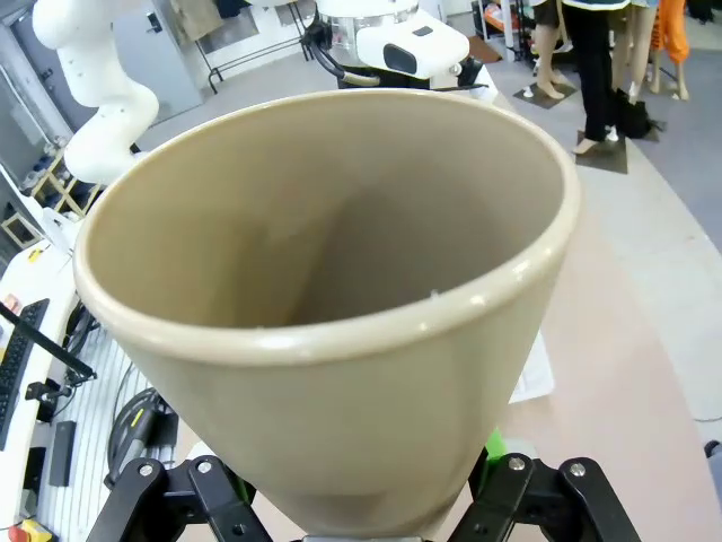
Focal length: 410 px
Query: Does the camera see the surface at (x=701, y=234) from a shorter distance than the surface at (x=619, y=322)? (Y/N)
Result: N
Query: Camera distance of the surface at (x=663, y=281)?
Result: Approx. 1.27 m
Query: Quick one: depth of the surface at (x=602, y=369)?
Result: Approx. 0.38 m
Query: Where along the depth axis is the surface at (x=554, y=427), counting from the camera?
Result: Approx. 0.36 m
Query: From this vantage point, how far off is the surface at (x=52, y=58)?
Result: Approx. 2.98 m
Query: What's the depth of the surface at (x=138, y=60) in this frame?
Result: Approx. 2.84 m
